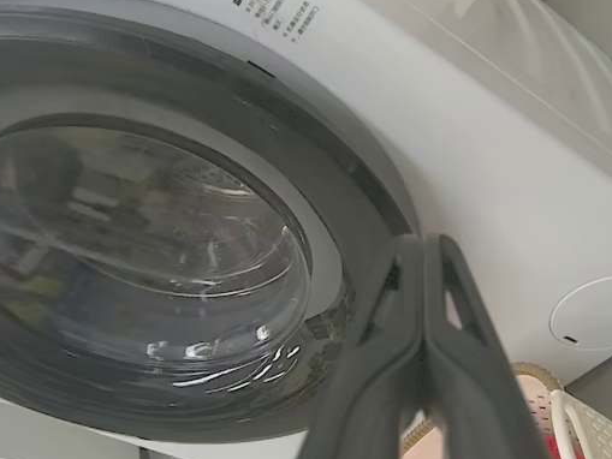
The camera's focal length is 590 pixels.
1. Tell me how far into the scene the door near (x=90, y=218) sits, measured from the camera.
Around 521 millimeters
2. Can you tell how far point (x=399, y=22) is from the camera?
Around 345 millimeters
3. What's the distance between the door near (x=90, y=218) and point (x=538, y=137)?
Around 365 millimeters
